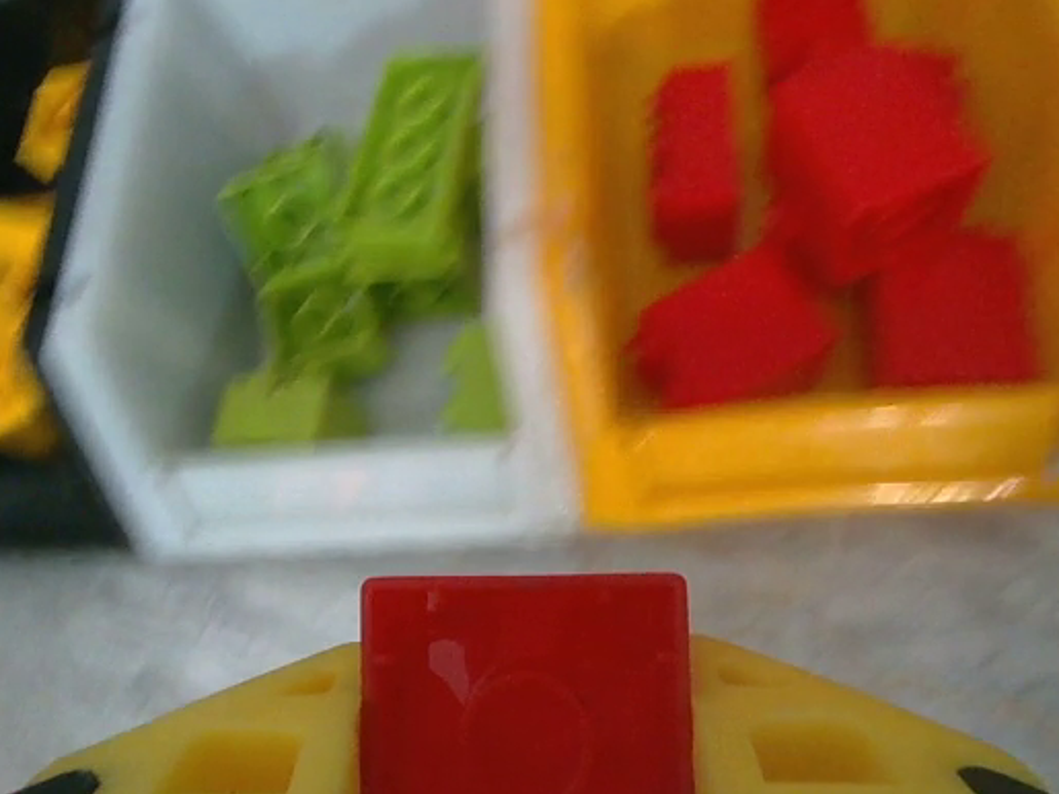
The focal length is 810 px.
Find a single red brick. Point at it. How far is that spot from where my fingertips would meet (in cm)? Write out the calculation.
Where the fingertips would meet: at (525, 683), depth ≈ 9.3 cm
Single red brick: at (525, 690), depth ≈ 7.0 cm
Ahead = object depth − fingertip depth = 7.0 − 9.3 = -2.3 cm
Right of the fingertips ≈ 0.0 cm
Down from the fingertips ≈ -0.8 cm
Distance = √(ahead² + right² + down²) = √((-2.3)² + 0.0² + (-0.8)²) = 2.4 cm
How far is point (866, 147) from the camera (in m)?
0.176
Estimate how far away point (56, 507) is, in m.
0.223
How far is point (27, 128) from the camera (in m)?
0.307
